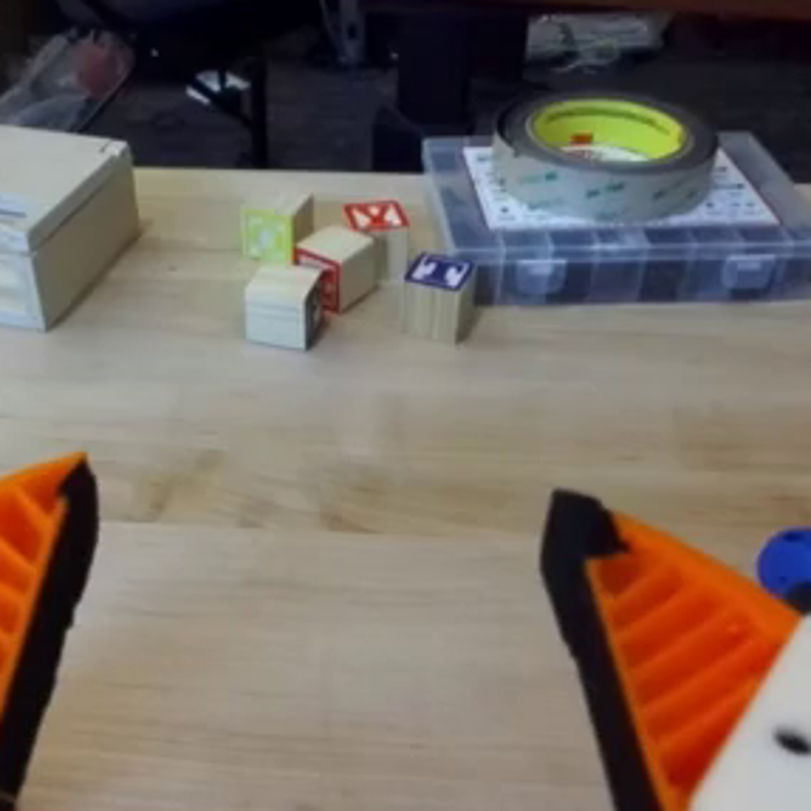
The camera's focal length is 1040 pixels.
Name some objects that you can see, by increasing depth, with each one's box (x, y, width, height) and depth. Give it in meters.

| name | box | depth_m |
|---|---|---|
| wooden letter block | [243, 266, 82, 84] | 0.482 |
| wooden letter block | [398, 254, 77, 88] | 0.483 |
| wooden letter block | [297, 226, 82, 88] | 0.503 |
| wooden letter block | [345, 201, 65, 79] | 0.531 |
| wooden letter block | [240, 192, 74, 74] | 0.546 |
| tape roll | [492, 93, 226, 127] | 0.557 |

